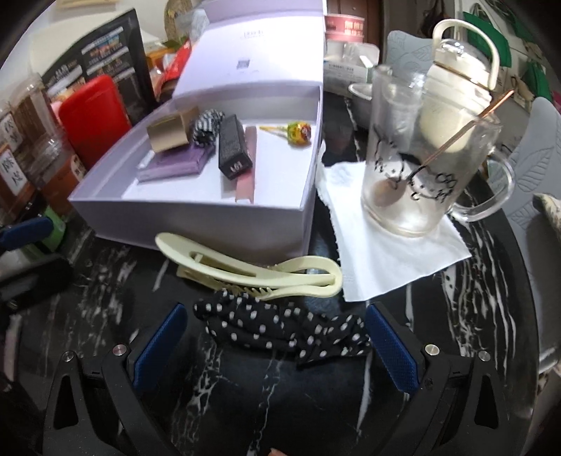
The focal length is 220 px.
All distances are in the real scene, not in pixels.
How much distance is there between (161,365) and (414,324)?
0.470 feet

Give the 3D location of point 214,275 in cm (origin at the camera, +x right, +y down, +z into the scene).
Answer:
(-3.5, 2.0, 11.9)

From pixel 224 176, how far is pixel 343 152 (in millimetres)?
130

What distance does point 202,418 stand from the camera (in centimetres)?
8.9

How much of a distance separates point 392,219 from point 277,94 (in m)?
0.214

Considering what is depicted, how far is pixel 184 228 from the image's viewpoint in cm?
12.4

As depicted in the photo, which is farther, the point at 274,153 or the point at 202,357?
the point at 274,153

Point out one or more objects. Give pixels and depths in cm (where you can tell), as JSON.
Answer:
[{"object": "white napkin", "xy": [385, 253], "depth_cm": 13.9}, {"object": "black polka-dot scrunchie", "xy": [281, 330], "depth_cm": 10.6}, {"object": "cream hair clip", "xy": [252, 270], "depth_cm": 12.1}, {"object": "open lilac box", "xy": [196, 214], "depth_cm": 11.0}, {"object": "glass mug", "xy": [420, 158]}]

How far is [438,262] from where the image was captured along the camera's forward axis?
0.423 ft

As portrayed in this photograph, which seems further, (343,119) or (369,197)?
(343,119)

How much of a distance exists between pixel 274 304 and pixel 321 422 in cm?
7.5

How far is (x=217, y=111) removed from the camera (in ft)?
0.839

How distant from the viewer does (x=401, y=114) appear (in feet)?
0.260

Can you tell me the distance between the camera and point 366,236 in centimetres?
14.8

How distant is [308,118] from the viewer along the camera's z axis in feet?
0.832

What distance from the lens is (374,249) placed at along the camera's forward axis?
141mm

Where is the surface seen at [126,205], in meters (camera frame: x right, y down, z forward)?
(-0.099, -0.023, 0.117)
